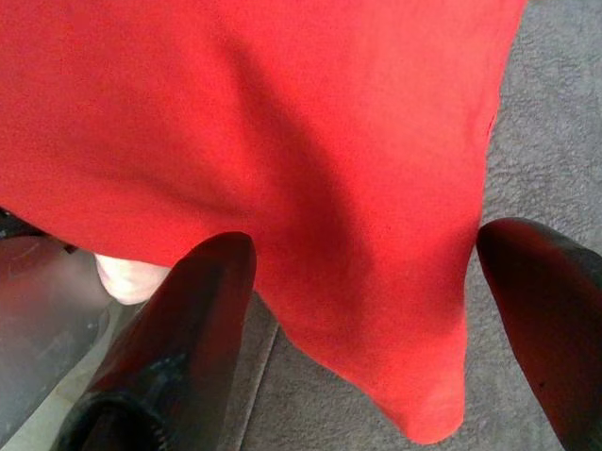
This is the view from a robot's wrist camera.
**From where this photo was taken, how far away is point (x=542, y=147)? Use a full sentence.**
The range from the camera to point (x=542, y=147) is 15.5 cm.

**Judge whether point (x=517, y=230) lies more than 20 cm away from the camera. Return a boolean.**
false

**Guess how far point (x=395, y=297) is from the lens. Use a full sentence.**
In camera coordinates, point (x=395, y=297) has a depth of 9.3 cm.

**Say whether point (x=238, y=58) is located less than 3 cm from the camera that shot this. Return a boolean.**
false

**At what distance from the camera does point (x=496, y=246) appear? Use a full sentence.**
From the viewpoint of this photo, point (x=496, y=246) is 8.7 cm away.

